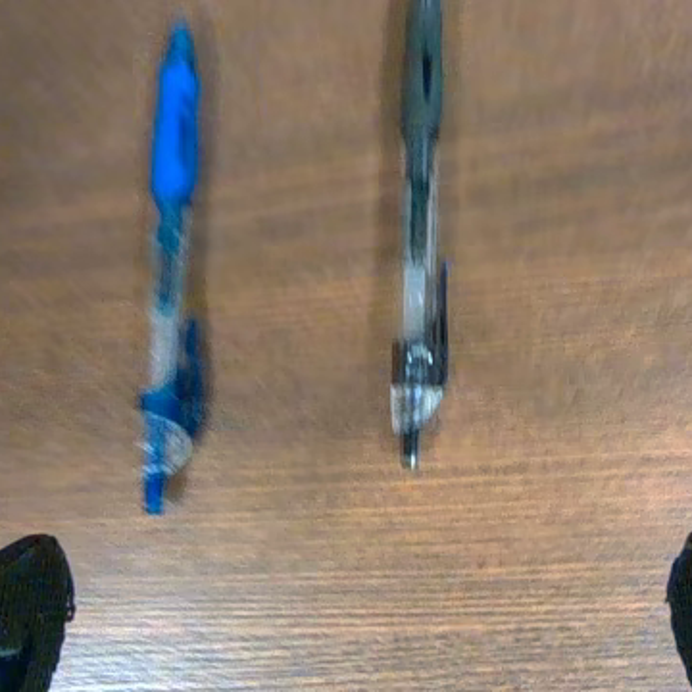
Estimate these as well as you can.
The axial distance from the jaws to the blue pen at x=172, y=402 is 7.5 centimetres.
